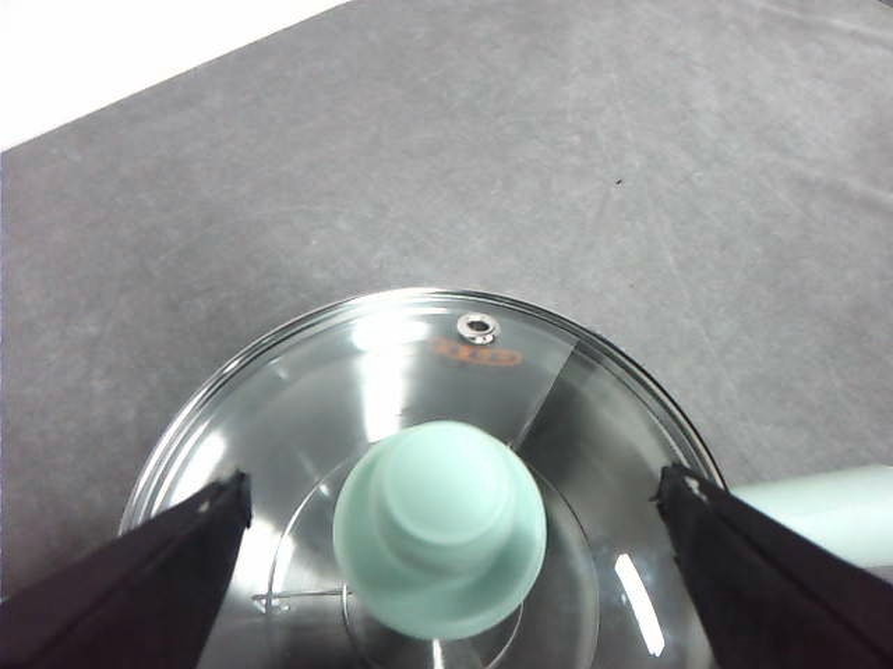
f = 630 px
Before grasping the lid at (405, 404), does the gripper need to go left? yes
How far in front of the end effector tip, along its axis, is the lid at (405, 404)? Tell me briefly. The lid at (405, 404) is 3.1 in ahead.
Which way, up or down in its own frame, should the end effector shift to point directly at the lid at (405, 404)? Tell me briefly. Move down.
